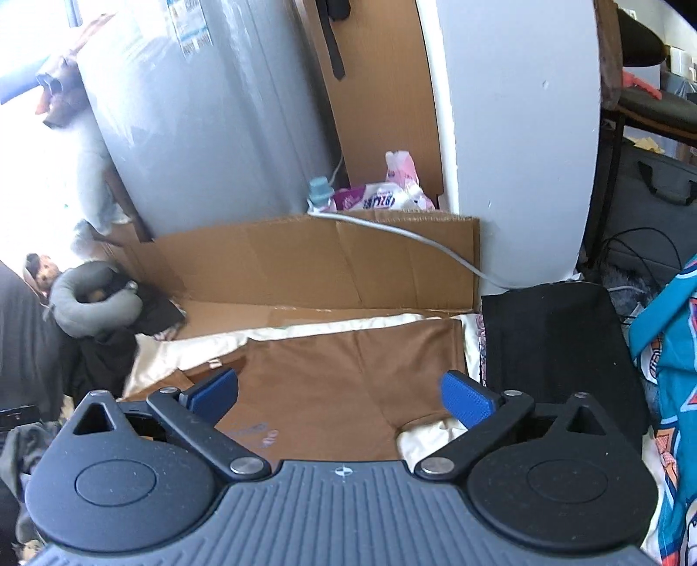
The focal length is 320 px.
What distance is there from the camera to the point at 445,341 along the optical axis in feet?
1.769

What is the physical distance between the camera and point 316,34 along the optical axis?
55.1 centimetres

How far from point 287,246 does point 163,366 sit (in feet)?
1.324

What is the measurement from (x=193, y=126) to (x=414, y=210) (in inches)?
18.02

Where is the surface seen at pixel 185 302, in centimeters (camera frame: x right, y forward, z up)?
(-46.5, 86.0, -2.8)

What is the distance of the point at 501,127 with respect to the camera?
376mm

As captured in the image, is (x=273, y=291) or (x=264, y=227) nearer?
(x=264, y=227)

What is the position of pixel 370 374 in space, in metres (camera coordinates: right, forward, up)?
(0.042, 0.536, -0.138)

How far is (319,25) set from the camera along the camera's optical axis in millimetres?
530

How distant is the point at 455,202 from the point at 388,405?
0.350 meters

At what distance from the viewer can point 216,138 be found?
21.29 inches

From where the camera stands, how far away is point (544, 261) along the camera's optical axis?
50.1cm

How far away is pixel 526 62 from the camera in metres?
0.299

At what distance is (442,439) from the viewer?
0.417m

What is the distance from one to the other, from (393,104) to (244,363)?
664 mm

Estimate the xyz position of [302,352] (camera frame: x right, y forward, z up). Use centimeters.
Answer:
(-8.1, 60.5, -11.3)

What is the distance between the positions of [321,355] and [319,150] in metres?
0.507

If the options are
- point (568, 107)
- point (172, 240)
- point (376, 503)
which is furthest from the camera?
point (172, 240)

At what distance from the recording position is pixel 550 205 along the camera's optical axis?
43.3 centimetres

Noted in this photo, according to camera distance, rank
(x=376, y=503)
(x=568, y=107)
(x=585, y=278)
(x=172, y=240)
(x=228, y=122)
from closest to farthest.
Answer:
(x=376, y=503), (x=568, y=107), (x=228, y=122), (x=585, y=278), (x=172, y=240)

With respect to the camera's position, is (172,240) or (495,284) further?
(172,240)

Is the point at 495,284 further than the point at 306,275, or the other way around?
the point at 306,275

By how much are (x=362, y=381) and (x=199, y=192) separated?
51.8 cm
